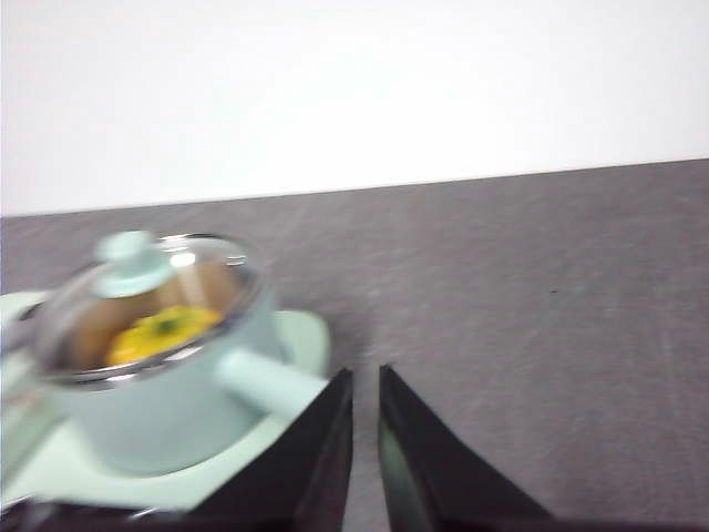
What's the depth to the lid at pixel <161, 309> in inches?

Approx. 15.2in.

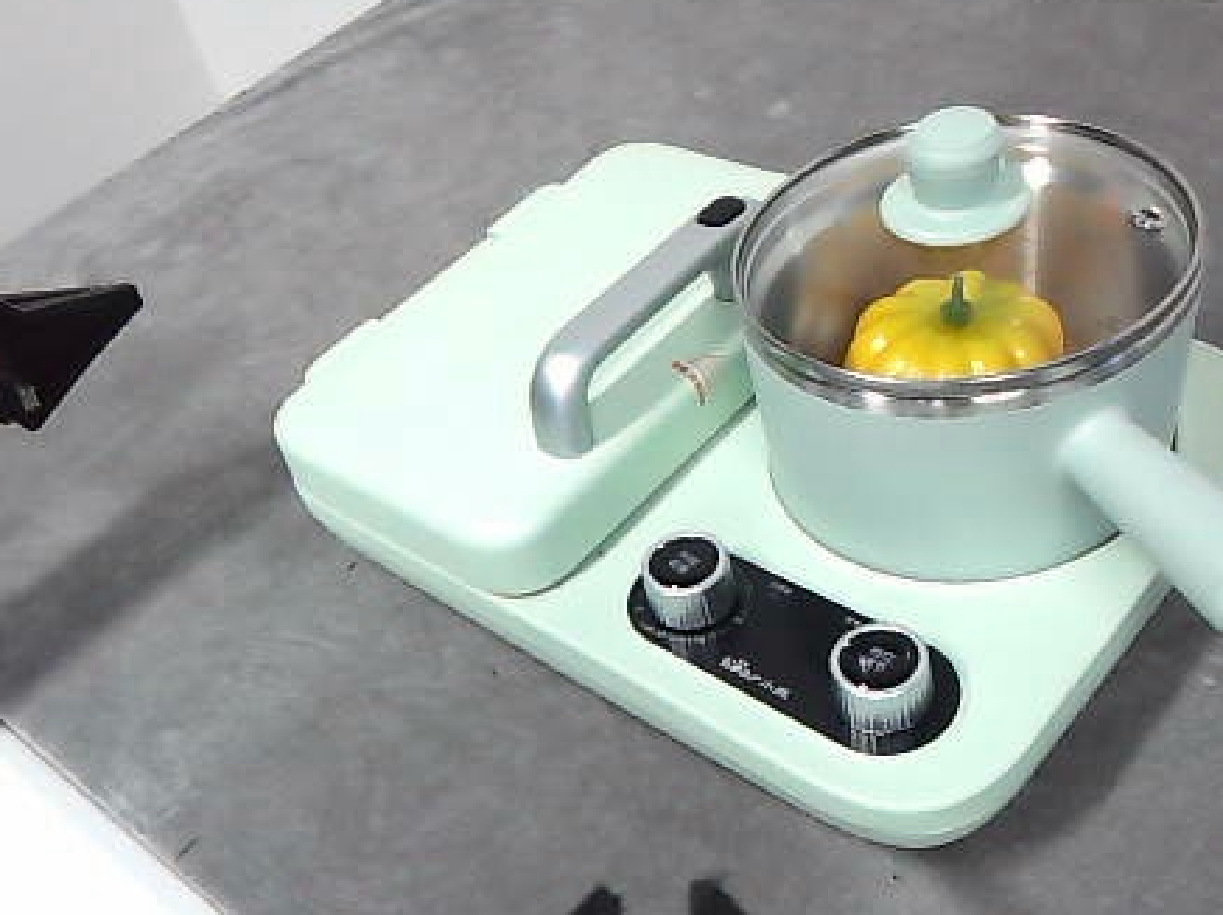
What's the depth to the lid at pixel <1053, 208> in inches?

Approx. 18.2in.

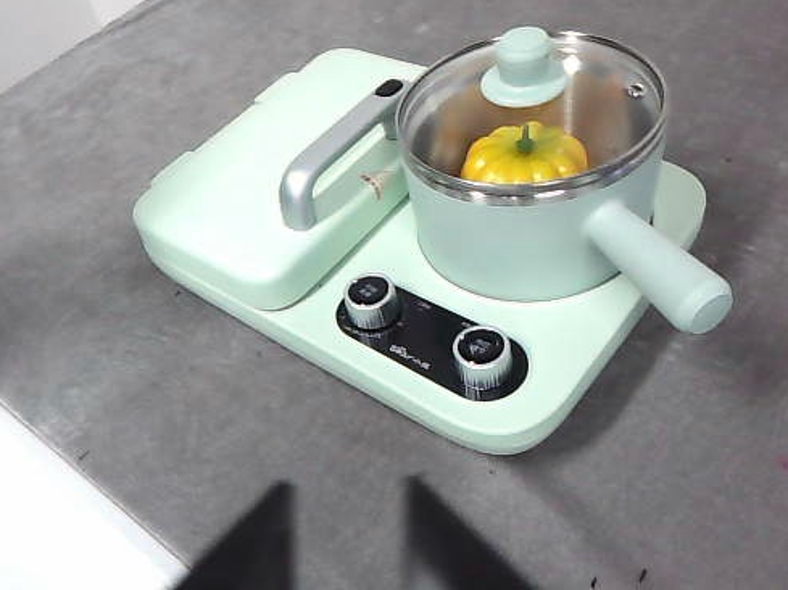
What's the depth to the lid at pixel <584, 86> in inches?

Approx. 18.1in.

